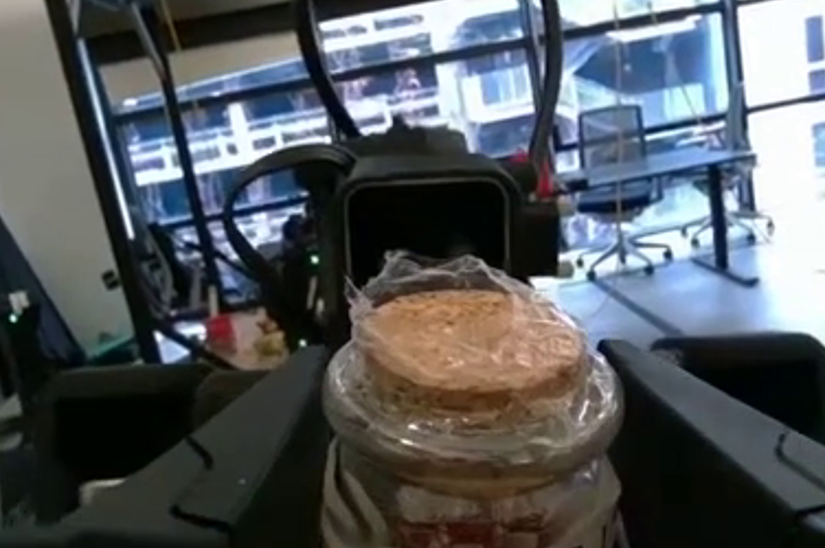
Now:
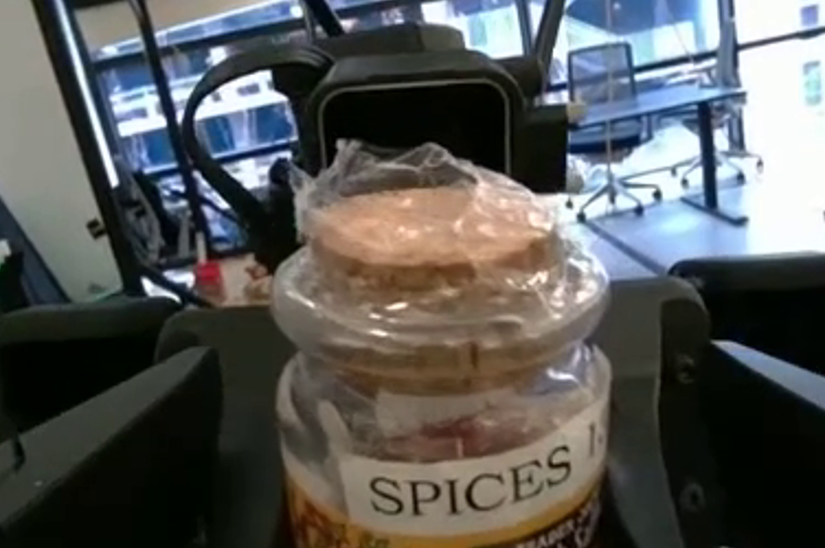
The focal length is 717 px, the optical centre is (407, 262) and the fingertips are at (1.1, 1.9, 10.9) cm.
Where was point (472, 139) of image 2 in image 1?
[477, 226]
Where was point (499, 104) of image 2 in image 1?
[500, 199]
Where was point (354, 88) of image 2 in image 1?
[374, 184]
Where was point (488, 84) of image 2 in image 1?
[490, 182]
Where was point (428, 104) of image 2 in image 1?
[439, 197]
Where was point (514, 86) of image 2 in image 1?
[513, 184]
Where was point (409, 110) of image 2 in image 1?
[422, 203]
